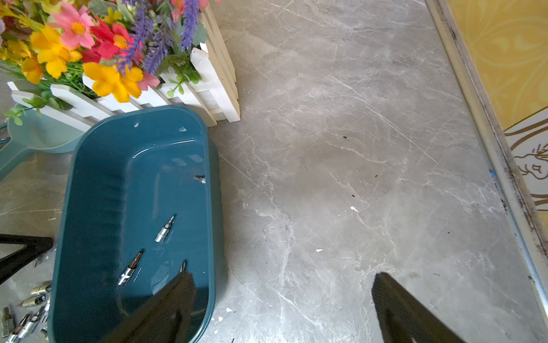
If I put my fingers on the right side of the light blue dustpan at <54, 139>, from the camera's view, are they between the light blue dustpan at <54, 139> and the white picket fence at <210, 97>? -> Yes.
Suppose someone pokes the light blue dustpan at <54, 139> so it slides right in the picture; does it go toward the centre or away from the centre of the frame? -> Toward the centre.
